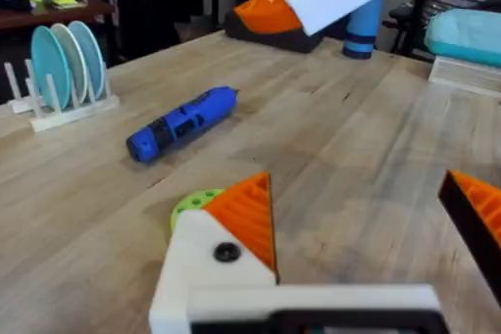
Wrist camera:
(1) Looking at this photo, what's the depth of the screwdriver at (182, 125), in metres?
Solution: Around 0.481 m.
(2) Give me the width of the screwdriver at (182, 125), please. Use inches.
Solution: Around 1.7 in.
